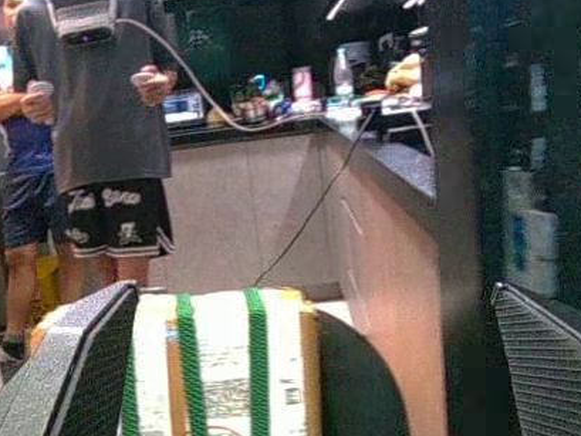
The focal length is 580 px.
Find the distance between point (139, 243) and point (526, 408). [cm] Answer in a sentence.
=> Taking depth into account, point (139, 243) and point (526, 408) are 140.9 cm apart.
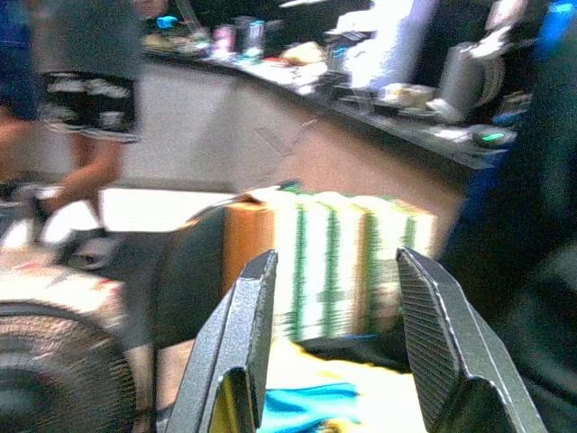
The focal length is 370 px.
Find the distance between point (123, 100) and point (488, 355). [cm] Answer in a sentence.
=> Taking depth into account, point (123, 100) and point (488, 355) are 129.0 cm apart.
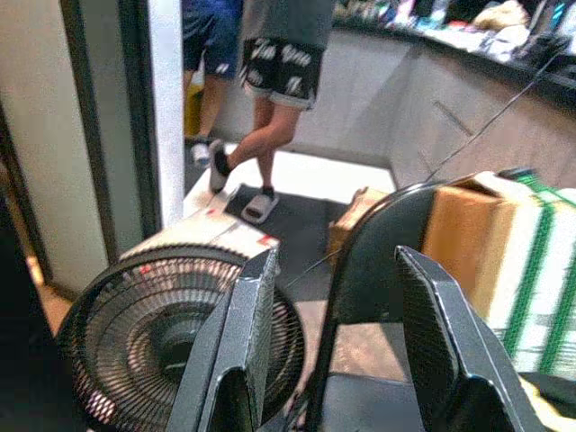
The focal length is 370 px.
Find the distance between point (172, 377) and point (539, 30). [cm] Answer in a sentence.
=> Taking depth into account, point (172, 377) and point (539, 30) are 150.7 cm apart.
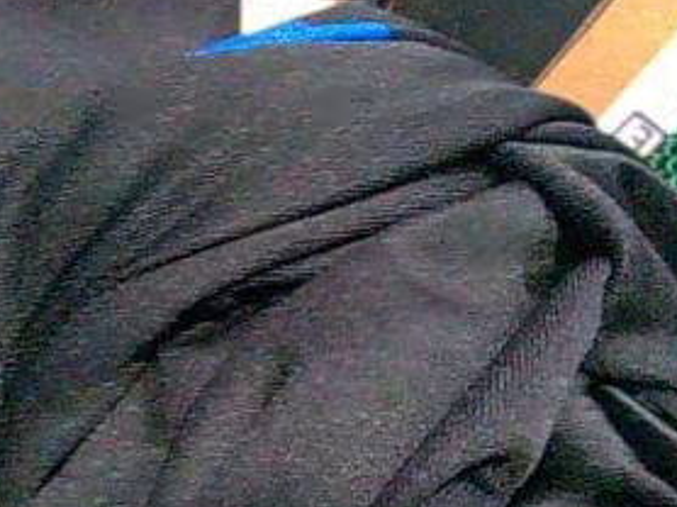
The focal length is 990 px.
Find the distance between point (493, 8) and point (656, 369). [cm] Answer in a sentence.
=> Taking depth into account, point (493, 8) and point (656, 369) are 30.9 cm apart.
